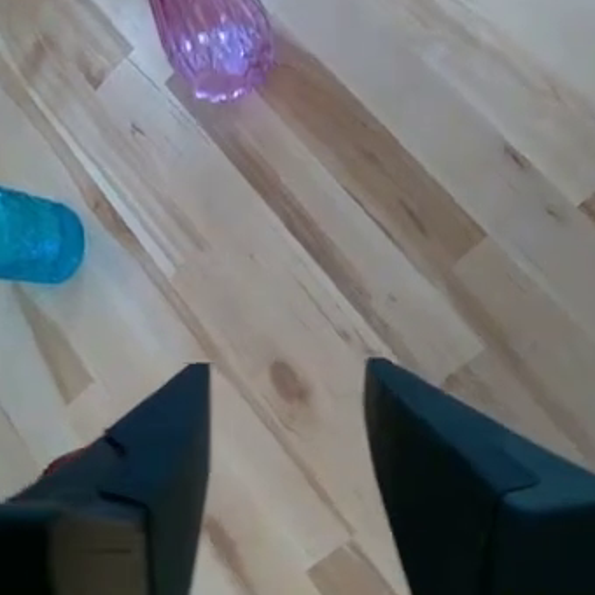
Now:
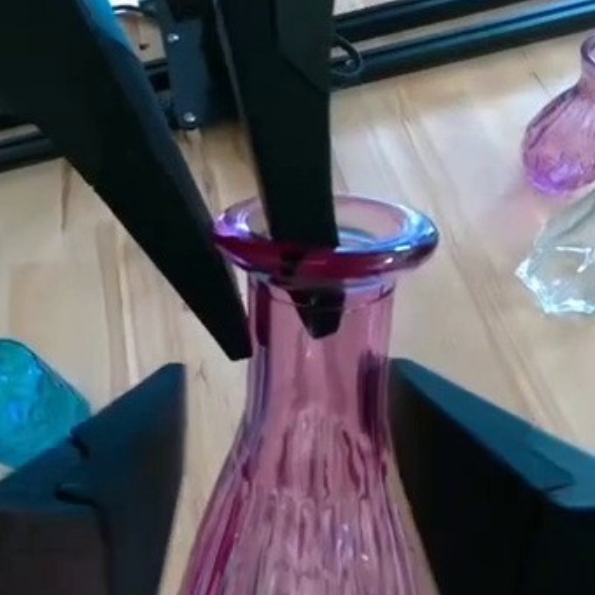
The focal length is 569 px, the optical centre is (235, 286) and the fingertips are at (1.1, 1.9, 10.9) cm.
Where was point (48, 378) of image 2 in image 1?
[9, 195]
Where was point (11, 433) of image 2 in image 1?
[14, 253]
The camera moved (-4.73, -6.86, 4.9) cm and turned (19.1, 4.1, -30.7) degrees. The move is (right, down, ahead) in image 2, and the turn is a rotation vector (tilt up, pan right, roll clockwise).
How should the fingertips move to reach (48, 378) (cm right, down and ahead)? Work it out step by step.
Same point in image 1: (9, 195)
Lens distortion: small
With the camera's turn undone = (9, 195) rotated by (-19.1, -4.1, 30.7) degrees = (-1, 264)
Disparity in y = 264 - 378 = -114 px
Pixels from centre = 264 - 286 = -22 px
Depth = (focal length * move down - pixels from centre * move ahead) / disparity = (569 * (-6.86) - (-22) * 4.9) / (-114) = (-3903.34 - (-107.8)) / (-114) = -3795.54 / (-114) = 33.3 cm
Right of the camera = (x - centre x) * depth / focal length = (48 - 235) * 33.3 / 569 = -10.9 cm
Down from the camera = (y - centre y) * depth / focal length = (378 - 286) * 33.3 / 569 = 5.4 cm
From the fingertips = (right, down, depth) - fingertips = (-10.9, 5.4, 33.3) - (1.1, 1.9, 10.9) = (-12.0, 3.5, 22.4) cm
Would the fingertips close on that exact spot? no
